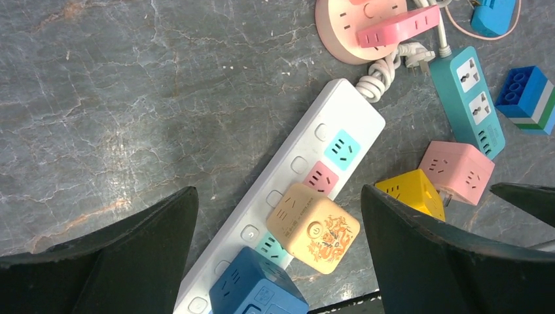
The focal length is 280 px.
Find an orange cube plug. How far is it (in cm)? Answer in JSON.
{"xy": [313, 226], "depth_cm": 23.1}
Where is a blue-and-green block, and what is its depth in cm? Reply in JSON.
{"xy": [527, 98], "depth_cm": 40.2}
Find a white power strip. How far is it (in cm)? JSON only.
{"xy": [307, 140], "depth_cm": 28.6}
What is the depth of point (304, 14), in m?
0.30
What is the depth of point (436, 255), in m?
0.08
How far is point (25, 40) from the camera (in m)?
0.22
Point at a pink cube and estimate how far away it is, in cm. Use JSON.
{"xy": [457, 171], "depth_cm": 33.1}
